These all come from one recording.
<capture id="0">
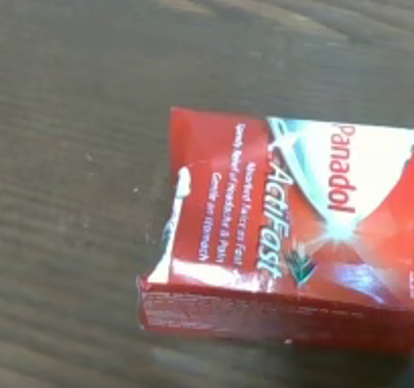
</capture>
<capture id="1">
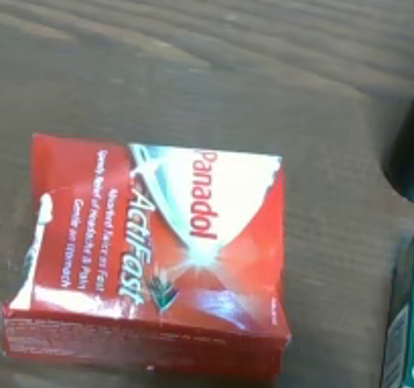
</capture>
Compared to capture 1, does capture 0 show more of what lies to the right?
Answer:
no
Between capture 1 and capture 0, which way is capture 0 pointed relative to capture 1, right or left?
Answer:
left
